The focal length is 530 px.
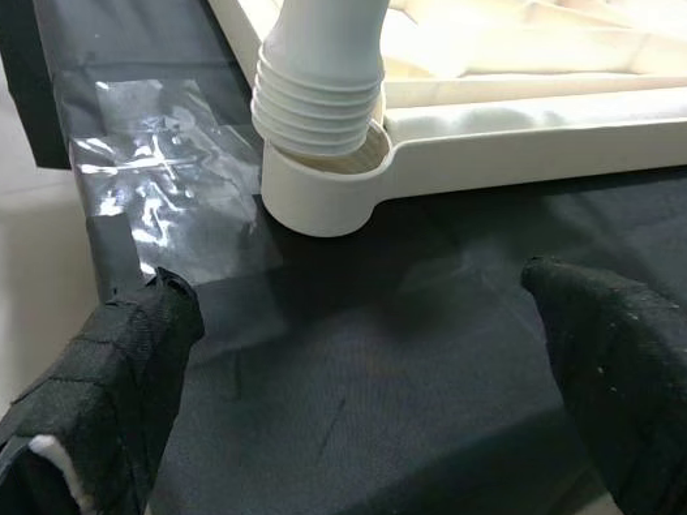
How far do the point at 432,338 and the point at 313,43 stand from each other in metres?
0.128

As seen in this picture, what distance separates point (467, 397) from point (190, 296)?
0.474 feet

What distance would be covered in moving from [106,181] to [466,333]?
17.8cm

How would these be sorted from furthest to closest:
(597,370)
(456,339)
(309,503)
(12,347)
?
(12,347), (456,339), (309,503), (597,370)

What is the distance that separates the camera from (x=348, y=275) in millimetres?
240

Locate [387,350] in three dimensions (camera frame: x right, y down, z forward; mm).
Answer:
(18, 38, 219)

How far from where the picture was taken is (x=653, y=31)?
1.291ft

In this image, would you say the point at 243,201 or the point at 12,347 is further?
the point at 12,347

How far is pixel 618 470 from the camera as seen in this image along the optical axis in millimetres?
79

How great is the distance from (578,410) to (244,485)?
0.388 feet

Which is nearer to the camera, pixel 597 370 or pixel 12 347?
pixel 597 370

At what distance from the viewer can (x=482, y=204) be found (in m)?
0.294

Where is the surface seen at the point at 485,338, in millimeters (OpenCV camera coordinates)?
(62, 35, 234)

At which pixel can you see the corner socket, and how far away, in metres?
(325, 180), 0.218 metres

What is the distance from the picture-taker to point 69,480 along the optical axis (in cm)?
6.1

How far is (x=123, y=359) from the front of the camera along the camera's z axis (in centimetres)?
7.2

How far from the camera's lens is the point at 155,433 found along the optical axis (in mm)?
82

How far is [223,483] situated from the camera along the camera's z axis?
171 millimetres
